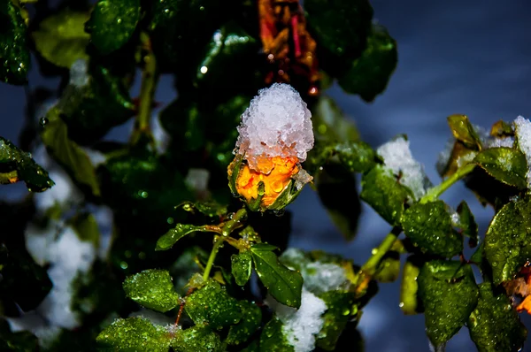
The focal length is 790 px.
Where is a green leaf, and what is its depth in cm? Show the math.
Location: (68, 151)
Opposite edges: (45, 118), (98, 195)
Apparent size = √((98 - 45)² + (195 - 118)²) = 93 px
Physical size ≈ 4.8 cm
Distance from the camera = focal length × physical size / apparent size = 790 × 4.8 / 93 = 40.8 cm
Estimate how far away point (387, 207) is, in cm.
34.7
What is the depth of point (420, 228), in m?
0.33
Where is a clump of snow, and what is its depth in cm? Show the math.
Location: (275, 126)
Opposite edges: (247, 160), (300, 96)
Apparent size = √((300 - 247)² + (160 - 96)²) = 83 px
Physical size ≈ 3.1 cm
Distance from the camera = focal length × physical size / apparent size = 790 × 3.1 / 83 = 29.5 cm
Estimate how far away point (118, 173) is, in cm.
38.2
